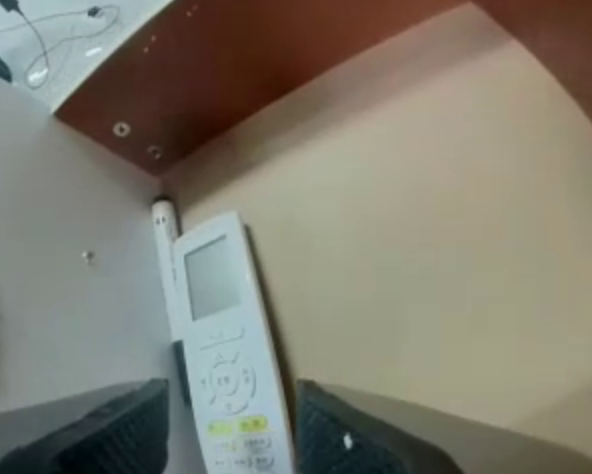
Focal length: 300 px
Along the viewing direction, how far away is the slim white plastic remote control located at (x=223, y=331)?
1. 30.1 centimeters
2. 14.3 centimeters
2
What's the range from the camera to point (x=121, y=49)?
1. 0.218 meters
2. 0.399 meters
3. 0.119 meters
3
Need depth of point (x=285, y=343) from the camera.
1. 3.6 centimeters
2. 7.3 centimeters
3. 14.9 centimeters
3
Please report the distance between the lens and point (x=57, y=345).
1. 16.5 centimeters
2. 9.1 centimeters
2
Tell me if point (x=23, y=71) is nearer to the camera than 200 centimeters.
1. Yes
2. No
1
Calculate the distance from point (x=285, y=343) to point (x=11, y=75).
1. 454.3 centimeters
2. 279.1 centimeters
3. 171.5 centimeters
3
